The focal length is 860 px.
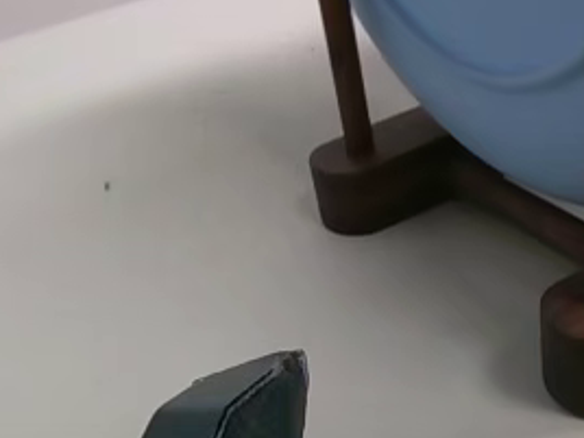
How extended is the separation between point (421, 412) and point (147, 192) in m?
0.141

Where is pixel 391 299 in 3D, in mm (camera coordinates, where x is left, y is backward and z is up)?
(-25, -216, -20)

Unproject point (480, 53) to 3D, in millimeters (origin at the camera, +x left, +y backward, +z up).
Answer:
(-39, -180, 35)

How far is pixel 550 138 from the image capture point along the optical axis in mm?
169

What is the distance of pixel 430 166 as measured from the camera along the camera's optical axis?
0.787 feet

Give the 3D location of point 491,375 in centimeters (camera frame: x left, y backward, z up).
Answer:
(-4.3, -18.4, -3.4)

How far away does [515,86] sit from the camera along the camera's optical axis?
6.80 inches

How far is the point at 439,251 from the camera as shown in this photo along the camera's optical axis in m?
0.231

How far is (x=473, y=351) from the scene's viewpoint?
19.2 centimetres

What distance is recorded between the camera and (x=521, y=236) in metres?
0.229

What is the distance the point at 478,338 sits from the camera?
19.6cm

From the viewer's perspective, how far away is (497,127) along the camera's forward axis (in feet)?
0.607

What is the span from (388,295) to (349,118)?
0.164 feet

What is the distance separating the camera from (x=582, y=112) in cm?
15.7

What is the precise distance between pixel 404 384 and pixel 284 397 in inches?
3.69
